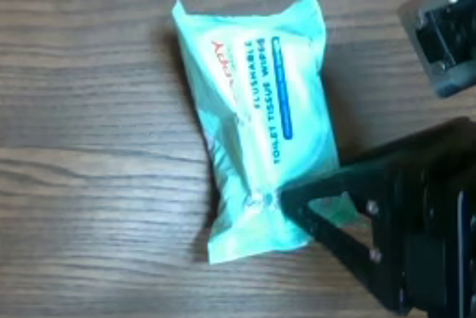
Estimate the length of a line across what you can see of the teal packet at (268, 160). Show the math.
Physical span: about 11.2 cm
Opposite edges: (248, 18), (282, 249)
Span in the image = sqrt((282 - 248)^2 + (249 - 18)^2) = 233 px
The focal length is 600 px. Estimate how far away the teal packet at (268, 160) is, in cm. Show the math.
Depth = focal length * physical span / span in the image = 600 * 11.2 / 233 = 28.8 cm
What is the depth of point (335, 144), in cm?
32.6
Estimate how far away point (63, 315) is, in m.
0.282
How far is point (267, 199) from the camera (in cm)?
28.4
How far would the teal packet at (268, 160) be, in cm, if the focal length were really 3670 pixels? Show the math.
Depth = focal length * physical span / span in the image = 3670 * 11.2 / 233 = 176.4 cm
